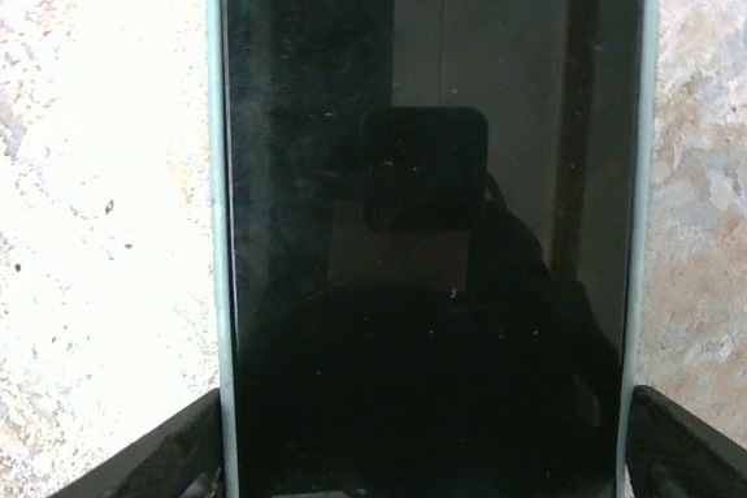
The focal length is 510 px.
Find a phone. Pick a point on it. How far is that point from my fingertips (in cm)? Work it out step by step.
Where the fingertips would meet: pixel (431, 415), depth: about 9.5 cm
Phone: pixel (431, 82), depth: about 8.9 cm
Ahead = object depth - fingertip depth = 8.9 - 9.5 = -0.6 cm
Right of the fingertips: about 0.0 cm
Down from the fingertips: about -6.0 cm
Straight-line distance = sqrt(ahead^2 + right^2 + down^2) = sqrt((-0.6)^2 + 0.0^2 + (-6.0)^2) = 6.0 cm
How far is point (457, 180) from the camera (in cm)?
9.0
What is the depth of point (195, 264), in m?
0.095
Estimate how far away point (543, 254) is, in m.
0.092
